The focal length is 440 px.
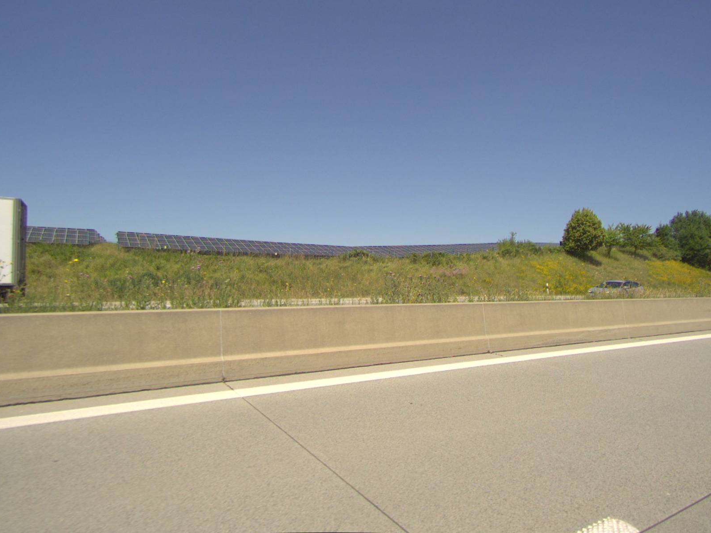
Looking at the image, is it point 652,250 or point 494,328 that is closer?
point 494,328

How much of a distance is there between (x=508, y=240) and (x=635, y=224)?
3049 centimetres

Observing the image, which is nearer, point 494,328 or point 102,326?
point 102,326

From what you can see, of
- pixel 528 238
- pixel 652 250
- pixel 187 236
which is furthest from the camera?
pixel 652 250

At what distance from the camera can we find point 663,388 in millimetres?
5940

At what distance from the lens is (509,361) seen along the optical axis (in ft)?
24.0

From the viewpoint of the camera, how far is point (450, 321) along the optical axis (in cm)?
802

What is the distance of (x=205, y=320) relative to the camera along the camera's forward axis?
18.4 ft

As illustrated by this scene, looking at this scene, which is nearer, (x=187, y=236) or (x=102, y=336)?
(x=102, y=336)

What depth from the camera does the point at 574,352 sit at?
8399 millimetres

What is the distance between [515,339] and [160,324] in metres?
6.71

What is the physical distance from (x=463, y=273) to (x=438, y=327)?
1442 inches

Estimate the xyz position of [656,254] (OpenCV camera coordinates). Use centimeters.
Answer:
(5096, -198, 7721)

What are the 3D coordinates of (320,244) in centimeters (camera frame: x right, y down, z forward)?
(-519, -313, 6396)

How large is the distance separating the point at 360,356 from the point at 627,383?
3.68 m

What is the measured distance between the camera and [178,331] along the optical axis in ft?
17.6

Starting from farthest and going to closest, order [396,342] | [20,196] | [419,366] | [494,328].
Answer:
[20,196] > [494,328] > [396,342] > [419,366]

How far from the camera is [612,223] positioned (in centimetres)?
6864

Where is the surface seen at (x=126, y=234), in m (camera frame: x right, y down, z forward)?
(-26.69, -3.54, 49.63)

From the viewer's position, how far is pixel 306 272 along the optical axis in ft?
111

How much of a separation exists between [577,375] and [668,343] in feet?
15.7

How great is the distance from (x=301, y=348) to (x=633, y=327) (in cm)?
937

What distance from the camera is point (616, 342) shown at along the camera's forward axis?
9816 mm
